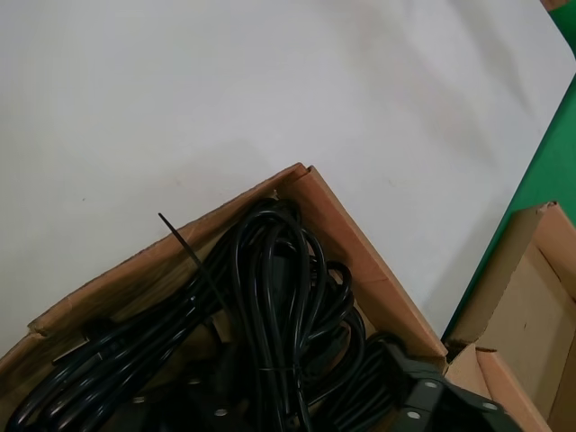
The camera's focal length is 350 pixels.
**I want to know how far the spot at pixel (118, 21) is from the camera. (in centimeters) Answer in JSON.**
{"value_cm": 25.6}

**Note to self: check how much farther the spot at pixel (562, 60) is from the camera than the spot at pixel (560, 152). (in centimeters) Answer in JSON.**
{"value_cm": 11.5}

**Figure out the depth difference between the spot at pixel (443, 272) and the closer spot at pixel (381, 301)
(in centimeters) Answer in JSON.**
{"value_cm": 9.3}

**What is the depth value of the spot at pixel (491, 312) (centimeters)? Answer in JSON.**
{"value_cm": 32.2}

